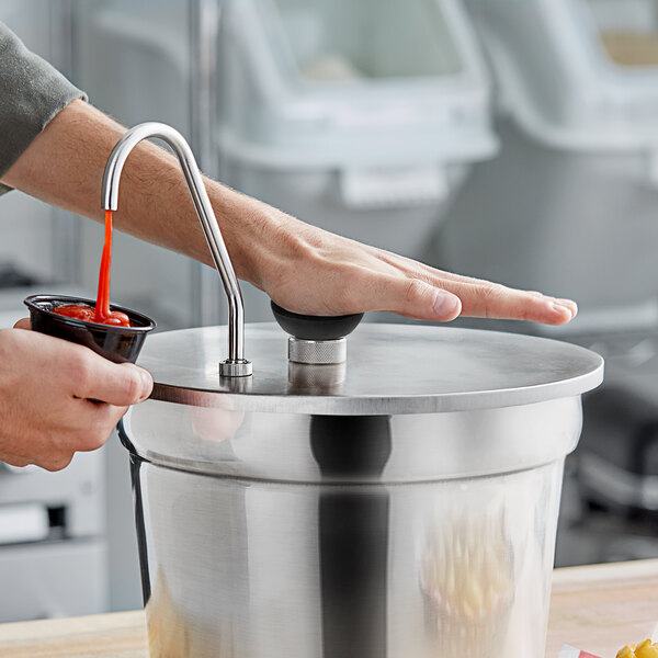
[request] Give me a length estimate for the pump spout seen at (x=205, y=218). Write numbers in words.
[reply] Sixteen centimetres.
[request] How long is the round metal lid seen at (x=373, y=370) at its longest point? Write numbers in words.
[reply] Twenty-seven centimetres.
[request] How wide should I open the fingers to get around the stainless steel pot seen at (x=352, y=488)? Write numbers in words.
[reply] Twenty-four centimetres.
